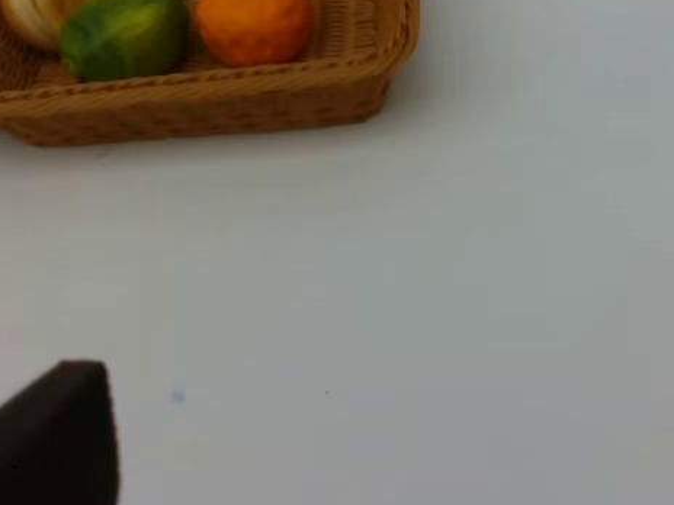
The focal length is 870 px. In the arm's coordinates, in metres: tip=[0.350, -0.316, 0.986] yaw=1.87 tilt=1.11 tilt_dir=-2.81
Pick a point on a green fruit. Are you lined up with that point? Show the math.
Green fruit: pixel (128, 31)
Where the gripper would land if lowered vertically: below the image
Error right in the image ~ -0.176 m
Error up in the image ~ 0.353 m
Image right, in the arm's axes = (cos(yaw), sin(yaw)) = (cos(1.87), sin(1.87)) = (-0.295, 0.956)
Image up, in the arm's axes = (-sin(yaw), cos(yaw)) = (-0.956, -0.295)
Move = error right * image right + error up * image up = -0.176 * (-0.295, 0.956) + 0.353 * (-0.956, -0.295) = (-0.286, -0.272) m
Goal = tip + move = (0.350, -0.316) + (-0.286, -0.272) = (0.064, -0.588) m
Distance to move = sqrt((-0.286)**2 + (-0.272)**2) = 0.395 m
Lined up (within 0.02 m)? 0.395 >= 0.02, so no
